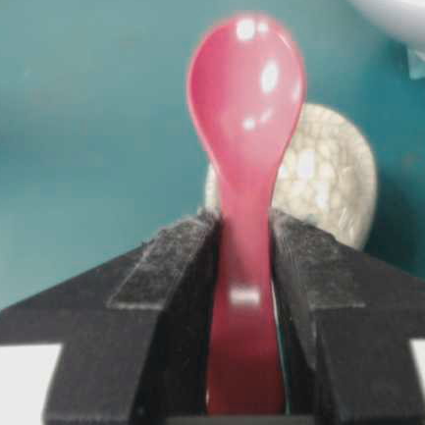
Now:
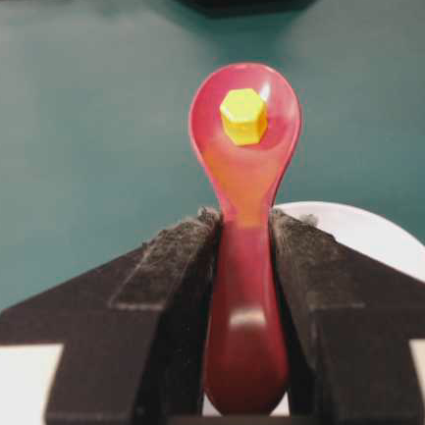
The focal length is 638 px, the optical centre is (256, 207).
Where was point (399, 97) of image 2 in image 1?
out of view
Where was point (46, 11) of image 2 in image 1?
out of view
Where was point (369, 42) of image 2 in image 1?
out of view
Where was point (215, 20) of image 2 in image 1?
out of view
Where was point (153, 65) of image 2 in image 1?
out of view
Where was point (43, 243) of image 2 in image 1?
out of view
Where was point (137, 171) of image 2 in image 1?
out of view
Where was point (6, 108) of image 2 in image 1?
out of view
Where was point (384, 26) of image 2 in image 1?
out of view
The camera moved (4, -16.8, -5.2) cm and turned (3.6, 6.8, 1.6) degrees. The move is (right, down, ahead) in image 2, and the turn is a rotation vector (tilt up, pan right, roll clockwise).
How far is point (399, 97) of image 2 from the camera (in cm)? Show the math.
Match in image 1: out of view, so can't triangulate
Estimated depth: about 51.8 cm
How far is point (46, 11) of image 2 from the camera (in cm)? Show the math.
Match in image 1: out of view, so can't triangulate
Estimated depth: about 62.9 cm
